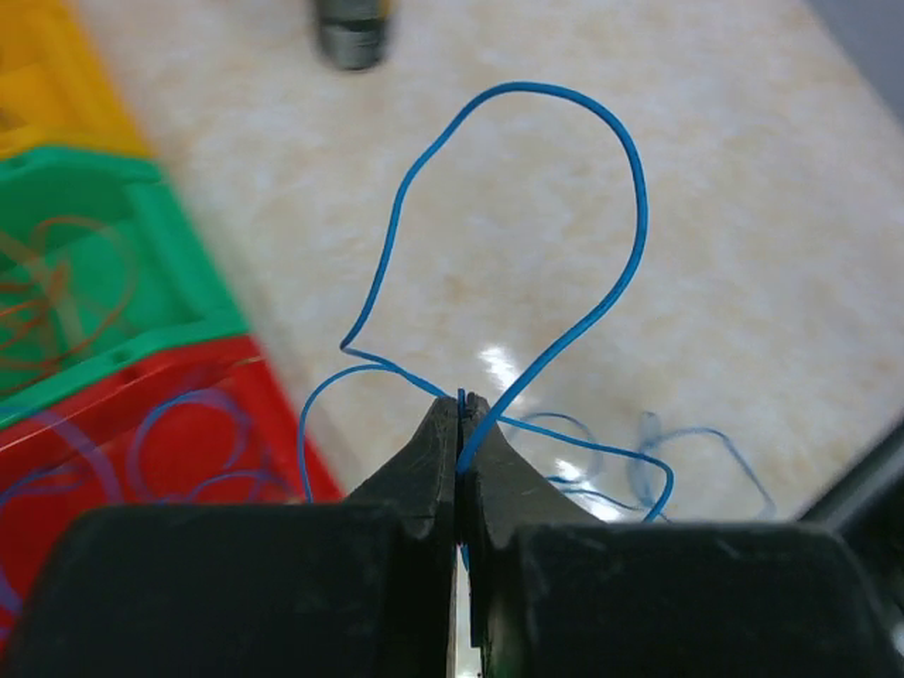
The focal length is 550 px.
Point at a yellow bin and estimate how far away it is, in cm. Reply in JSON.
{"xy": [58, 99], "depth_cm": 34.1}
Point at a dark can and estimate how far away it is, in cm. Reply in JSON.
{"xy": [353, 27], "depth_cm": 35.1}
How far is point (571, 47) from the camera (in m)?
0.44
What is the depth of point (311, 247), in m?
0.37
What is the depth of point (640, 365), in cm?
39.9
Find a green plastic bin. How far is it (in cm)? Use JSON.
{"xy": [146, 250], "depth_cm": 34.0}
